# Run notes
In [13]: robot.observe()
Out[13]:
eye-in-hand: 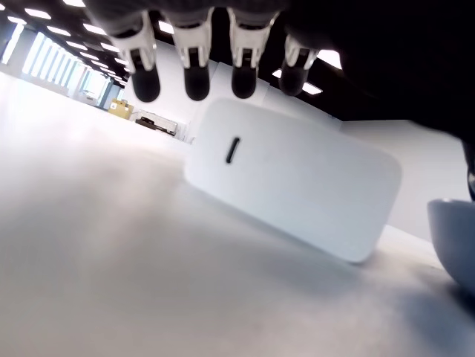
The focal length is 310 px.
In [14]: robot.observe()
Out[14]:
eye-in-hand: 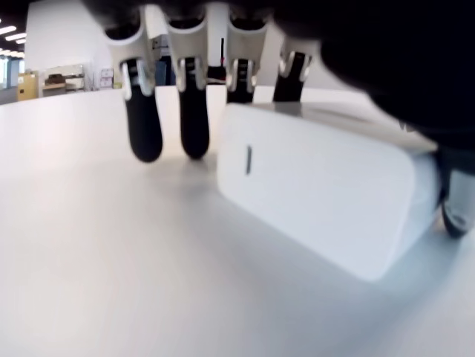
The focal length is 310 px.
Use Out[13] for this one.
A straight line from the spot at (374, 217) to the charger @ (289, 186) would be 23 mm long.
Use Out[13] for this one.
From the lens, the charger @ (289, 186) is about 78 mm away.
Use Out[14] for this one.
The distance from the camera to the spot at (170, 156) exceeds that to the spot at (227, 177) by 41 mm.
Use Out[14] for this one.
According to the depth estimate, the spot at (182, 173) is 122 mm from the camera.
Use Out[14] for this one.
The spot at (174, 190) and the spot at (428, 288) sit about 85 mm from each other.
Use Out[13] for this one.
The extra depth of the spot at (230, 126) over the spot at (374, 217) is 21 mm.
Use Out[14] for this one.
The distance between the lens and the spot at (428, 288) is 57 mm.
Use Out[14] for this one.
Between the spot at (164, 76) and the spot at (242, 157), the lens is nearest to the spot at (242, 157).
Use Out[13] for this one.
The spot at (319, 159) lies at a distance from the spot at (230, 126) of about 28 mm.
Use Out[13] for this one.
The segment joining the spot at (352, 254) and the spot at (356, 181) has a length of 18 mm.
